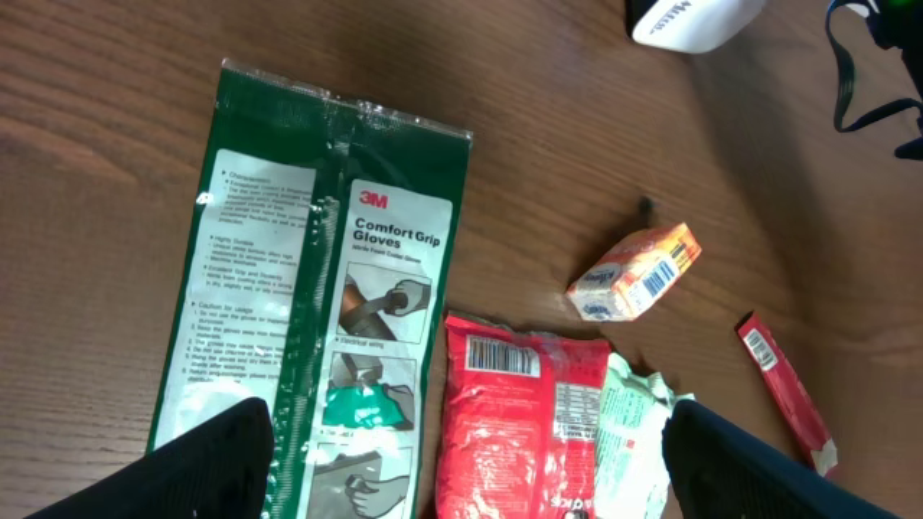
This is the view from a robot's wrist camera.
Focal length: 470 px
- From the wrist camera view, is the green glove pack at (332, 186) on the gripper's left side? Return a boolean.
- True
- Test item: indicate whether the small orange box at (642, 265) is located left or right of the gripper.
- I'd say right.
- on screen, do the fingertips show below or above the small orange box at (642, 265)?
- The fingertips appear below the small orange box at (642, 265) in the photo.
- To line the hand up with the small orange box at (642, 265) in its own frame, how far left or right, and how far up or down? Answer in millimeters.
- It's 107 mm to the right and 54 mm down.
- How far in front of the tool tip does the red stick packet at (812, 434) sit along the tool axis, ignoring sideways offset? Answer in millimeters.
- About 206 mm along the axis.
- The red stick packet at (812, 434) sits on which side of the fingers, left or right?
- Should be right.
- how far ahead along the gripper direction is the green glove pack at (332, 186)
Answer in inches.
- Something like 6.9 in.
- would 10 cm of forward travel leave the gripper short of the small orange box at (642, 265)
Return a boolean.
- True
